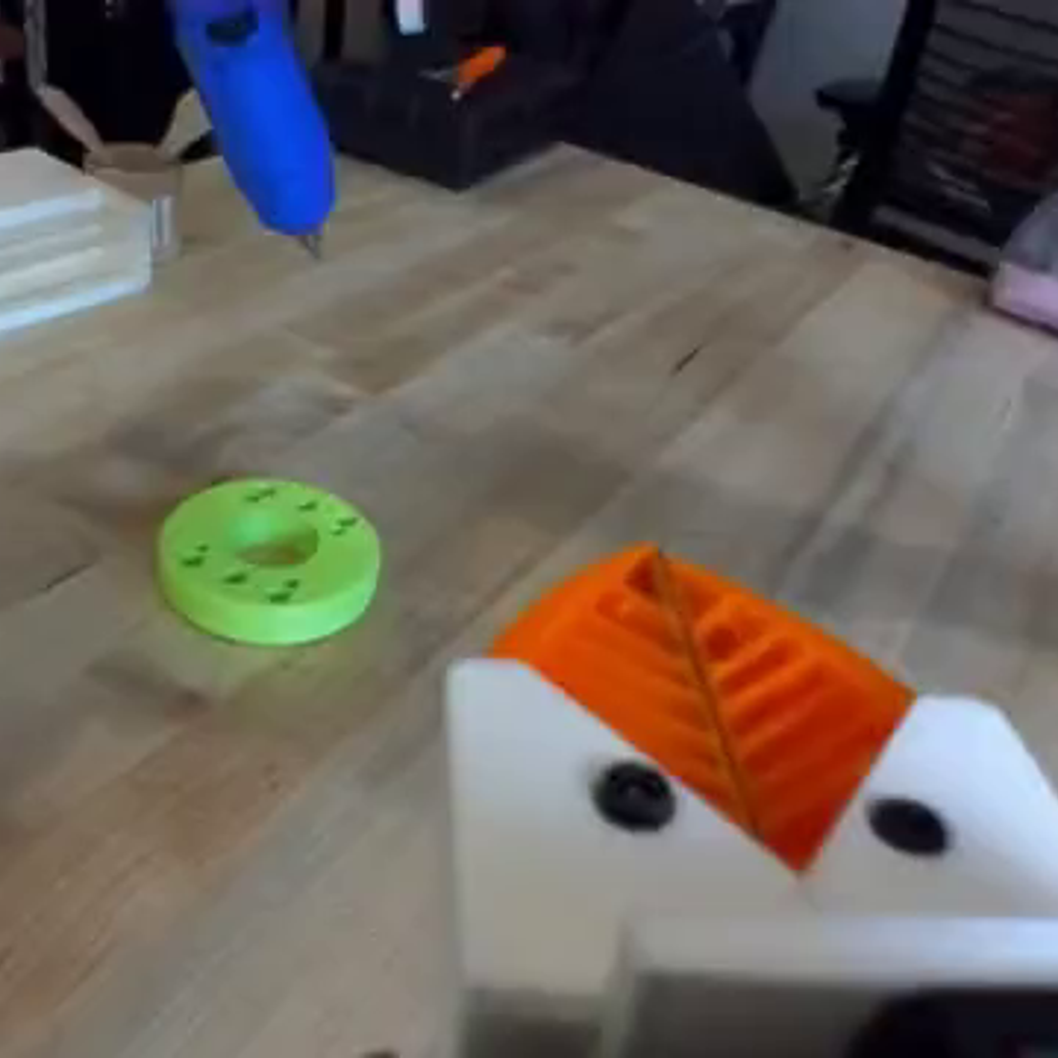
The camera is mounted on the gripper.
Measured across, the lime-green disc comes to 89 mm.
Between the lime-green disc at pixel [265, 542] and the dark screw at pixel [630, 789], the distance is 351 mm.
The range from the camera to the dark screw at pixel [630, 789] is 113 mm.
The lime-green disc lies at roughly 454 mm from the camera.
